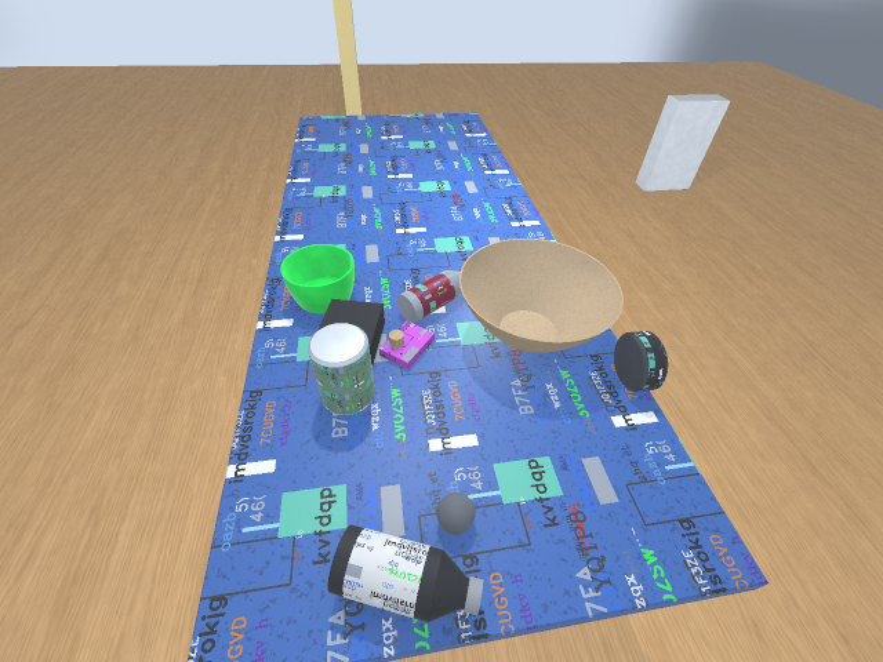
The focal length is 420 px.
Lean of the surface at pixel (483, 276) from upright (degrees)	35
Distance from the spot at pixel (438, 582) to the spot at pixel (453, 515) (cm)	7.3
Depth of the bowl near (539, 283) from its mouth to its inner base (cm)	9.8
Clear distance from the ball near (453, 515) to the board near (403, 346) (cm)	20.7
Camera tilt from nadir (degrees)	45
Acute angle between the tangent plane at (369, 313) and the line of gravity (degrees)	90
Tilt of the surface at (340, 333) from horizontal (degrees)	0
